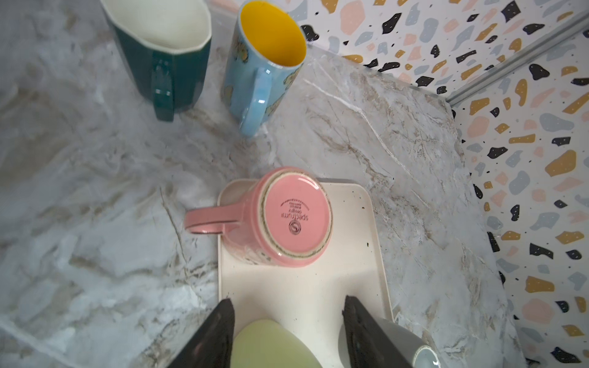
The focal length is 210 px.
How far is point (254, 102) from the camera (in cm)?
22.2
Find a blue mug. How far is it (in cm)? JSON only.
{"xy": [268, 45], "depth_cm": 27.3}
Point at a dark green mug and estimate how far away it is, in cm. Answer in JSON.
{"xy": [162, 31], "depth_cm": 22.4}
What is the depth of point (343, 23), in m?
0.431
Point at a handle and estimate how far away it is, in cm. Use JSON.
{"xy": [252, 116], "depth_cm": 23.3}
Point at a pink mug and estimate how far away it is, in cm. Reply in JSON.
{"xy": [275, 228], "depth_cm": 17.1}
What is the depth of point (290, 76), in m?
0.243
